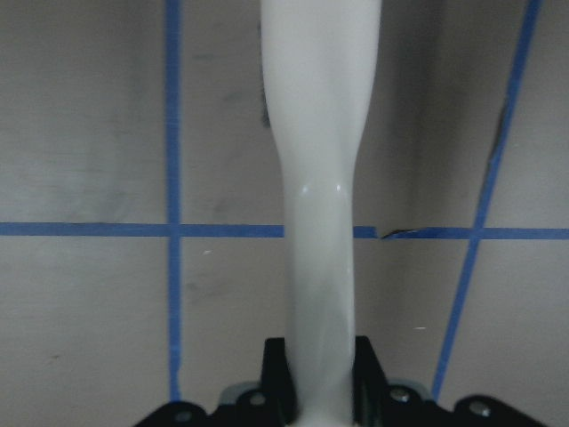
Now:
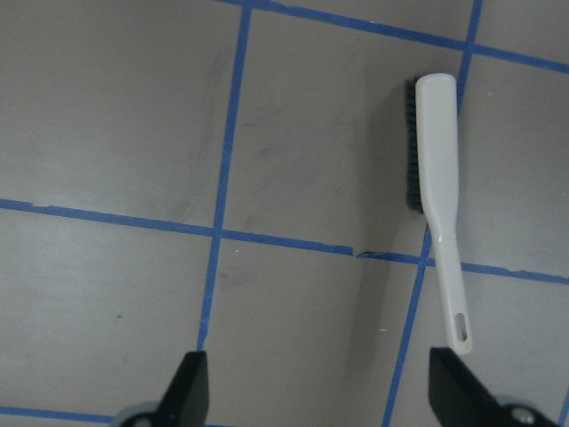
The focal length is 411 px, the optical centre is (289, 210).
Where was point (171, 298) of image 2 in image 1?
[123, 325]
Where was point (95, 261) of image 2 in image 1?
[0, 289]
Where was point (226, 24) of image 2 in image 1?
out of view
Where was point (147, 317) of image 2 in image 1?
[94, 353]
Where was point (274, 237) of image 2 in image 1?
[260, 226]
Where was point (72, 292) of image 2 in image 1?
out of view
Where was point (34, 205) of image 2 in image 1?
out of view
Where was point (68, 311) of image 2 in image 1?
out of view
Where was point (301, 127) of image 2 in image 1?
hidden
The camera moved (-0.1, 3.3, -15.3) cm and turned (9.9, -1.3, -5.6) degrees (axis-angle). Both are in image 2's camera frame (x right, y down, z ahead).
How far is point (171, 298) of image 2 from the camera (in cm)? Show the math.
In image 1: (123, 325)
Lens distortion: small
Corrected for the turn = (123, 325) rotated by (-9.9, 1.3, 5.6) degrees = (109, 387)
Parallax in y = 387 − 298 = 89 px
Pixels from centre = 387 − 210 = 177 px
Depth = (focal length × move down − pixels from centre × move ahead) ÷ parallax = (411 × 3.3 − 177 × (-15.3)) ÷ 89 = (1356.3 − (-2708.1)) ÷ 89 = 4064.4 ÷ 89 = 45.7 cm
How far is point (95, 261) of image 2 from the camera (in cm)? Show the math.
In image 1: (0, 289)
Lens distortion: small
Corrected for the turn = (0, 289) rotated by (-9.9, 1.3, 5.6) degrees = (-8, 334)
Parallax in x = -8 − 95 = -103 px
Pixels from centre = -8 − 289 = -297 px
Depth = (focal length × move right − pixels from centre × move ahead) ÷ parallax = (411 × (-0.1) − (-297) × (-15.3)) ÷ (-103) = (-41.1 − 4544.1) ÷ (-103) = -4585.2 ÷ (-103) = 44.5 cm
